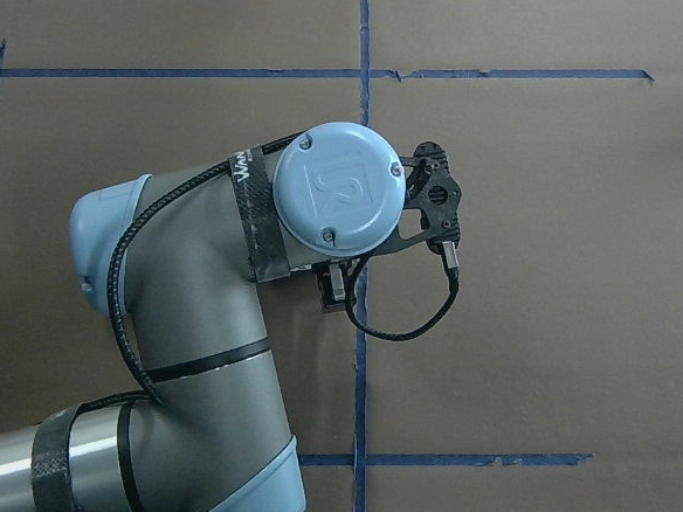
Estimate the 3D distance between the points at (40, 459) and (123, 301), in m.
0.095
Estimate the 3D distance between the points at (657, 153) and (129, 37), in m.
0.589
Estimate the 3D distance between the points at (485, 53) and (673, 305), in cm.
33.0
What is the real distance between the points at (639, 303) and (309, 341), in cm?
32.8
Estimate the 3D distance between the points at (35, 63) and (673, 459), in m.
0.767
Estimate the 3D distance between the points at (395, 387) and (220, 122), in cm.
33.4
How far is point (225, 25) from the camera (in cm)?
92.1
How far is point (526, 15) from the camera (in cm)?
92.8
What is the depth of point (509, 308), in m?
0.808
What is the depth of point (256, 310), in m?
0.487
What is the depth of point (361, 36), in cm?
91.6
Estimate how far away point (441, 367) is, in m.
0.788
